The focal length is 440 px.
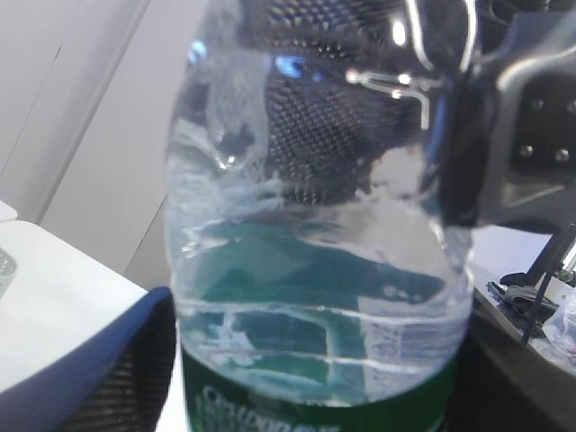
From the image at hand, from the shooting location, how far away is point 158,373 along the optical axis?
105mm

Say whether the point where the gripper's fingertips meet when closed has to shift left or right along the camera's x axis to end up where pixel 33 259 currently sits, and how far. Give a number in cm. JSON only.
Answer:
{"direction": "left", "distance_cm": 36.1}

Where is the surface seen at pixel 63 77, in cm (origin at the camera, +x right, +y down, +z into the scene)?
(-48.8, -26.9, 97.0)

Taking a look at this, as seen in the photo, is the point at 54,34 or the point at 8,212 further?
the point at 54,34

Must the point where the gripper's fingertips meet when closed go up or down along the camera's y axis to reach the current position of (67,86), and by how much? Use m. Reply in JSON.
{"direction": "up", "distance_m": 0.286}

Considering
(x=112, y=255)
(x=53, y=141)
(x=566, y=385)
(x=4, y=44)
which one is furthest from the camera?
(x=112, y=255)

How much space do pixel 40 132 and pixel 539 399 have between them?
1.106 m

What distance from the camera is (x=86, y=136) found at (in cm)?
108.2

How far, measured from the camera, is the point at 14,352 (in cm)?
46.4

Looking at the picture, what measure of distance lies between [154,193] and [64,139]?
0.777 feet

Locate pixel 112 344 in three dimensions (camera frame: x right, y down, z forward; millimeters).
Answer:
(-34, 28, 87)

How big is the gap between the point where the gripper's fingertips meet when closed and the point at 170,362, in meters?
0.034

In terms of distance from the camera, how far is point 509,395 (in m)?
0.076

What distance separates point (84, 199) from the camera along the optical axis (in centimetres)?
112.4

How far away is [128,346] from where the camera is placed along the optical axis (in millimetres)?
87

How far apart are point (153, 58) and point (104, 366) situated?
1.067 meters

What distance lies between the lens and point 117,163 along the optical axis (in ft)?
3.603

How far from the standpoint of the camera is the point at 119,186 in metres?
1.114

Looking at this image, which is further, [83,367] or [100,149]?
[100,149]

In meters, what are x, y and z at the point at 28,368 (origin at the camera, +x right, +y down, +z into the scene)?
(-0.264, 0.169, 0.454)

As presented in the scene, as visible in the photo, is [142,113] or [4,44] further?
[142,113]

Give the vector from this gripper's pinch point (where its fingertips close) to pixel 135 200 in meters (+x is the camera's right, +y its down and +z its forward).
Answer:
(-0.389, -0.036, 1.004)

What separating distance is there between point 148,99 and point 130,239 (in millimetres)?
362

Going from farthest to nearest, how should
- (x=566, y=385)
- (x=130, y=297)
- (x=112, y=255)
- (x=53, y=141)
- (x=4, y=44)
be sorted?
(x=112, y=255)
(x=53, y=141)
(x=4, y=44)
(x=130, y=297)
(x=566, y=385)

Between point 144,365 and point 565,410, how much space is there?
0.079 m

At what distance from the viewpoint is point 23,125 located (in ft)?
3.134

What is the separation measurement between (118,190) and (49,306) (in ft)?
1.948
